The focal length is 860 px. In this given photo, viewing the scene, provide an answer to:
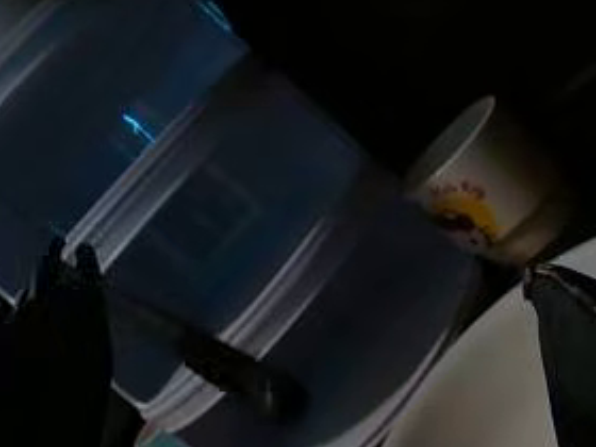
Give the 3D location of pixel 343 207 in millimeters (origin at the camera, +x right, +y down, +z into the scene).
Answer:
(26, -11, 505)

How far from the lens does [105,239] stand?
49.7 cm

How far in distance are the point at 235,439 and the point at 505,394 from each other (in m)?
0.247

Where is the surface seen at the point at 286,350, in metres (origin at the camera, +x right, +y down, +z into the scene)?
(-0.008, 0.073, 0.506)

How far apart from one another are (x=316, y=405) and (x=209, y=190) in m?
0.159

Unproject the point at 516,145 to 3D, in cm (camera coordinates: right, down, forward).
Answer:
(12.8, -4.7, 50.8)

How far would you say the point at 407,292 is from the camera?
54.7 centimetres

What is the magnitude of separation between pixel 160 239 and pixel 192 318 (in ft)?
0.179

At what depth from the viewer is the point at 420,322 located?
53.4 centimetres

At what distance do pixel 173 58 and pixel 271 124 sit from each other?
89 millimetres

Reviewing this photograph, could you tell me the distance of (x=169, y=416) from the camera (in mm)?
535

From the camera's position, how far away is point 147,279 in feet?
1.684

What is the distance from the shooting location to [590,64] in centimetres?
51.9

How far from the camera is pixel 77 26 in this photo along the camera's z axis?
0.484 meters

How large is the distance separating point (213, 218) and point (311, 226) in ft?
0.196

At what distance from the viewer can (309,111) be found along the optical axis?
558mm

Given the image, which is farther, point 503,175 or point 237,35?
point 237,35

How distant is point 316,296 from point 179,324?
8.7 cm

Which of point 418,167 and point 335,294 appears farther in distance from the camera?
point 418,167

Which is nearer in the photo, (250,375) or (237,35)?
(250,375)

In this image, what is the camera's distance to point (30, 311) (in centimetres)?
8.8
